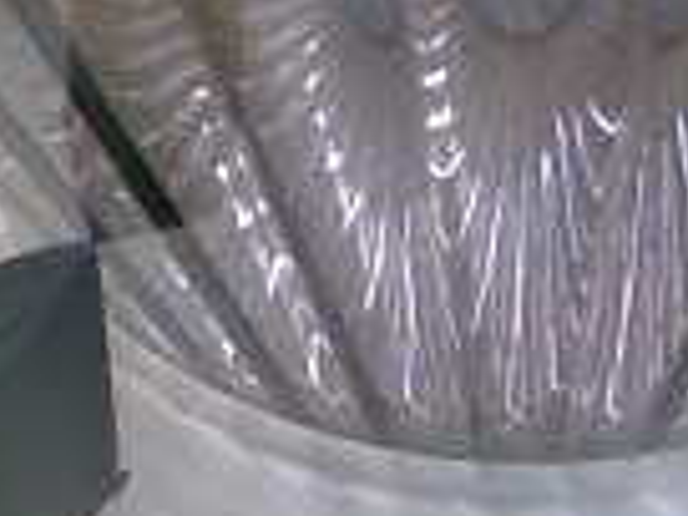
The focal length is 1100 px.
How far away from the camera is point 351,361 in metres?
0.132

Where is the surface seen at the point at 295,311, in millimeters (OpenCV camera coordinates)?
(-6, 6, 135)

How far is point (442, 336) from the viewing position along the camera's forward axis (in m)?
0.132

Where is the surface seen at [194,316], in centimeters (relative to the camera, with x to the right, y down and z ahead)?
(-1.8, 0.7, 13.7)

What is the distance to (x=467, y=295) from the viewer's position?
13.3 cm

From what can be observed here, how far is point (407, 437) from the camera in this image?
0.126m

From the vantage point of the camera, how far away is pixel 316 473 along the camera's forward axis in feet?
0.453

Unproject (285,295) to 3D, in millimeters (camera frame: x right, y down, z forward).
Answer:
(-7, 5, 136)

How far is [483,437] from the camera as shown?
124 millimetres

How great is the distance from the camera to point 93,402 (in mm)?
97

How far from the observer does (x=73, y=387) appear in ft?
0.303

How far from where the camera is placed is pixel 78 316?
0.307 ft

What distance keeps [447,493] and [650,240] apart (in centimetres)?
3.9
